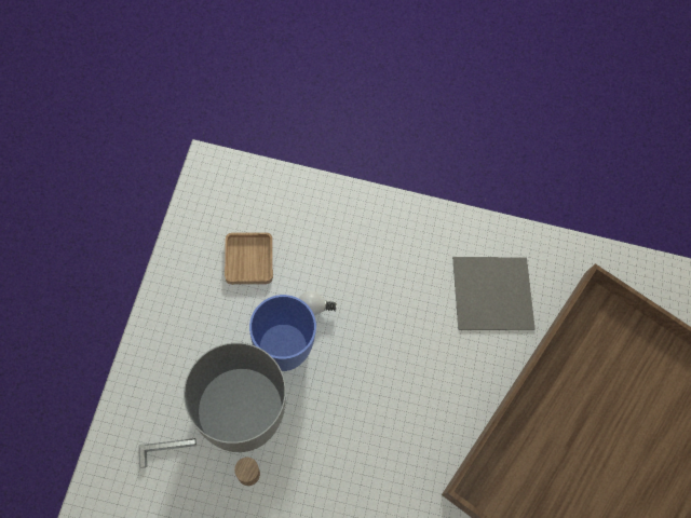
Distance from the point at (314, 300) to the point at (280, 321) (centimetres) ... 5.0 centimetres
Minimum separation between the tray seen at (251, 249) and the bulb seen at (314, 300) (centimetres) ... 4.3 centimetres
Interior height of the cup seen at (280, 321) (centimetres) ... 8.7 centimetres
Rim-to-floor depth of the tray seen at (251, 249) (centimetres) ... 0.9 centimetres
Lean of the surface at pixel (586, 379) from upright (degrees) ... 90 degrees
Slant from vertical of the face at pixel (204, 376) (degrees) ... 3 degrees
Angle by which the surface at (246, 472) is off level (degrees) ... 0 degrees
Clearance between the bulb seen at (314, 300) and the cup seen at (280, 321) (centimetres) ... 1.2 centimetres
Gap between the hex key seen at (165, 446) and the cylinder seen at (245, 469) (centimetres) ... 5.6 centimetres
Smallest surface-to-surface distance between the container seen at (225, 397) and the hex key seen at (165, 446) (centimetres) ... 1.1 centimetres
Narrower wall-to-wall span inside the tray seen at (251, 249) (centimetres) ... 5.4 centimetres
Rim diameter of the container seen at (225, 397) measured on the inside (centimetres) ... 10.3 centimetres
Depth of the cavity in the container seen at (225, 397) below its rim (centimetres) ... 10.2 centimetres
